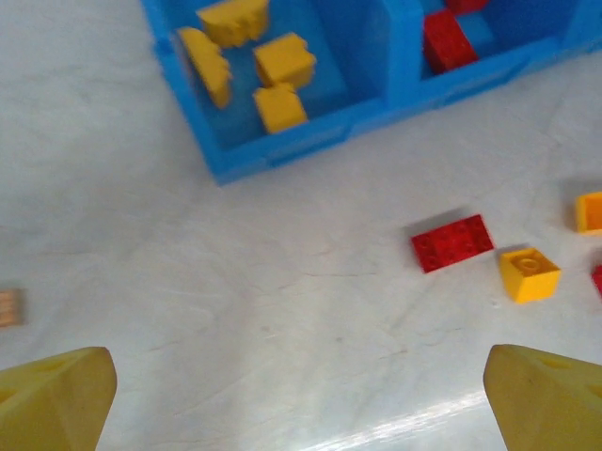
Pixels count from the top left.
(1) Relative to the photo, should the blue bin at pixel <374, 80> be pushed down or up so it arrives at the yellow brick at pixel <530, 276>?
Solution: down
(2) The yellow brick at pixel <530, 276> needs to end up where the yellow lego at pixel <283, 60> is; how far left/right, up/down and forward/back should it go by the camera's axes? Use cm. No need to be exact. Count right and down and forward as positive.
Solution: -19, -18, 2
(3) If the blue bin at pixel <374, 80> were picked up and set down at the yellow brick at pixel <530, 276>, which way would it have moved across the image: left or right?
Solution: right
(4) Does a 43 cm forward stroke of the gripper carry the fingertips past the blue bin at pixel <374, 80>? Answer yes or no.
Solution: yes
